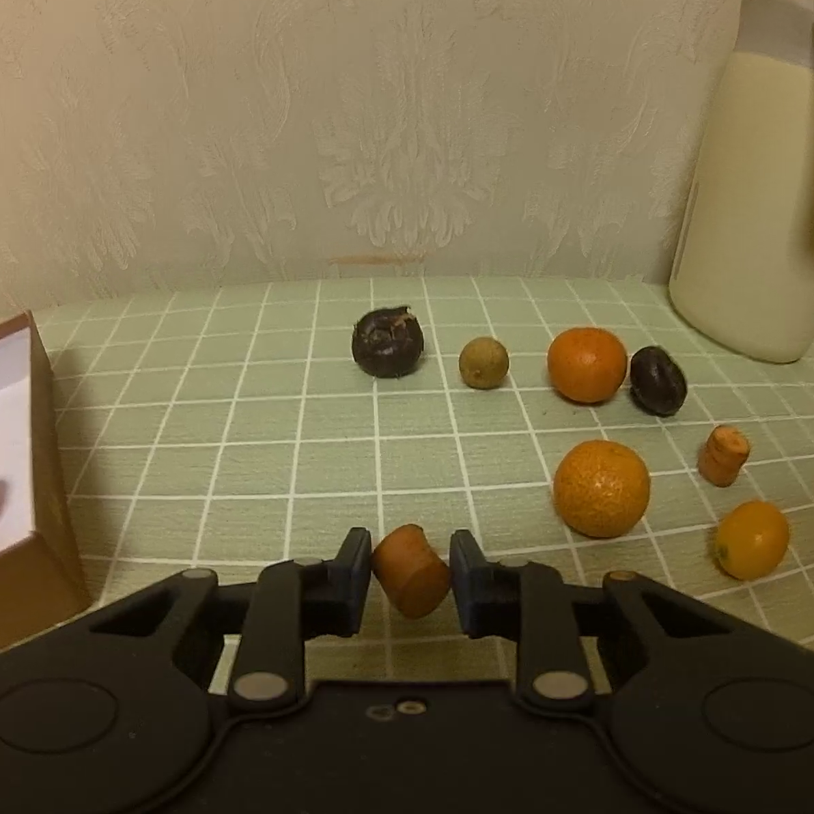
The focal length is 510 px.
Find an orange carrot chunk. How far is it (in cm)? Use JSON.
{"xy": [412, 570], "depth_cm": 13.2}
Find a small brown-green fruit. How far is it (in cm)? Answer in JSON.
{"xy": [483, 362], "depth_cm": 25.4}
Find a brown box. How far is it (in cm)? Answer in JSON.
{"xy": [50, 504], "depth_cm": 15.9}
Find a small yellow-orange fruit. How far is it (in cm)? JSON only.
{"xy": [753, 539], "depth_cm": 16.1}
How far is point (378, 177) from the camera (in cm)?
34.5
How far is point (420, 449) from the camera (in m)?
0.233
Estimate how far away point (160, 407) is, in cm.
25.2
